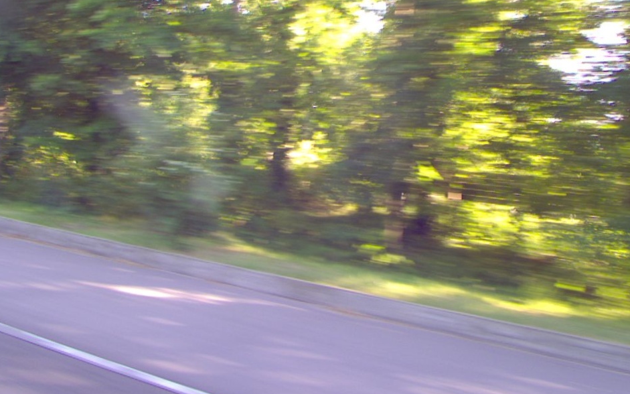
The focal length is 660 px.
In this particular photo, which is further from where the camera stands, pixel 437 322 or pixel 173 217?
pixel 173 217

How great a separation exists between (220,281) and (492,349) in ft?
14.9

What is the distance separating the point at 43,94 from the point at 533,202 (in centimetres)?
1285

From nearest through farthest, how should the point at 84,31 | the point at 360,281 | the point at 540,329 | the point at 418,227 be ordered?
the point at 540,329, the point at 360,281, the point at 84,31, the point at 418,227

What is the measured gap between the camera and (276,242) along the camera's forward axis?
52.6 feet

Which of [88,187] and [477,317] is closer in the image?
[477,317]

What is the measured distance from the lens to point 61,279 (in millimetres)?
9237

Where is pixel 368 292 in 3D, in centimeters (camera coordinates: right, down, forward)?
(77, 135, 976)

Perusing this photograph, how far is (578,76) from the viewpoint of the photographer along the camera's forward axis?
12494 mm

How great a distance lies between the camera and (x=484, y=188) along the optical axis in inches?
845

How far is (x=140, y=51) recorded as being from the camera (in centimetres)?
1371

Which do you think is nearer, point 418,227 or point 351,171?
point 351,171

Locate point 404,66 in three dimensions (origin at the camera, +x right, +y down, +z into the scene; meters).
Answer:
(1.52, -2.16, 11.48)

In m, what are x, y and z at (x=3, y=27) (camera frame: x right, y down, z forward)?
(-7.91, -4.12, 16.38)

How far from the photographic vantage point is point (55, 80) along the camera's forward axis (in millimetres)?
15015

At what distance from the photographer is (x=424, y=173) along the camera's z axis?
19548 mm

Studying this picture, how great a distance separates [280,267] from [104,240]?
350 cm

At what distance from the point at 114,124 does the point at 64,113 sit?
2.00 meters

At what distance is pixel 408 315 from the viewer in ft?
30.2

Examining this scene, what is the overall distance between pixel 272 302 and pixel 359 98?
36.6ft

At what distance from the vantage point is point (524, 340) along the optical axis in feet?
27.9

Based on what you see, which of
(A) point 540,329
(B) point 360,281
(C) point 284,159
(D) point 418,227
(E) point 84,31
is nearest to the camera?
(A) point 540,329

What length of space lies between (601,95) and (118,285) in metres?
7.71
